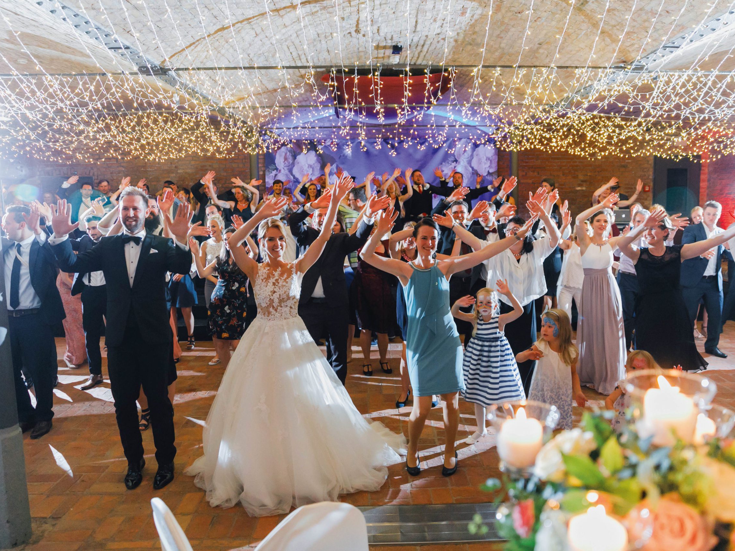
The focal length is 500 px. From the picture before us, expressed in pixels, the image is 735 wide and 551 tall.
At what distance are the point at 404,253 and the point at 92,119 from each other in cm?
805

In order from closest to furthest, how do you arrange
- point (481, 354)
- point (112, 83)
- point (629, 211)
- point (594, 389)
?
point (481, 354) → point (594, 389) → point (112, 83) → point (629, 211)

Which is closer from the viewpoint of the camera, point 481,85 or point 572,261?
point 572,261

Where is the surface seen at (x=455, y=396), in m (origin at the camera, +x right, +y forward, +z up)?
(0.55, 3.08, -0.76)

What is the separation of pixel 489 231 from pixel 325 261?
1920 mm

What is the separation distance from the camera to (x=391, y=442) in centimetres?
353

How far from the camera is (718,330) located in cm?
574

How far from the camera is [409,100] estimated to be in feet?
25.9

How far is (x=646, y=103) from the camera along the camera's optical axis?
7.80 meters

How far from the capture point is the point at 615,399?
2923 mm

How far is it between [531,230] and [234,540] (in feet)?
12.3

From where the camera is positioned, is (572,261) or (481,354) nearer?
(481,354)

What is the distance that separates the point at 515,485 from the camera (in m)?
0.88

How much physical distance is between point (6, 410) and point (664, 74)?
756 centimetres

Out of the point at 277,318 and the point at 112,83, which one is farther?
the point at 112,83

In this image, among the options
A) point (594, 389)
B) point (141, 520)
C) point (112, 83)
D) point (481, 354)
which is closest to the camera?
point (141, 520)

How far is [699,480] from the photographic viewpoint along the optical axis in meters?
0.70

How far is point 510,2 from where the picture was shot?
18.1 ft

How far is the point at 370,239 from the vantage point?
3029 mm

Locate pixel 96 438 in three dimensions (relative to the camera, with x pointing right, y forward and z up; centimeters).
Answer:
(-209, 392, -127)

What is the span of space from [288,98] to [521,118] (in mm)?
4101

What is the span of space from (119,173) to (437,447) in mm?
9146

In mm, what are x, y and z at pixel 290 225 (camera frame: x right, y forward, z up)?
(-708, 4635, 462)
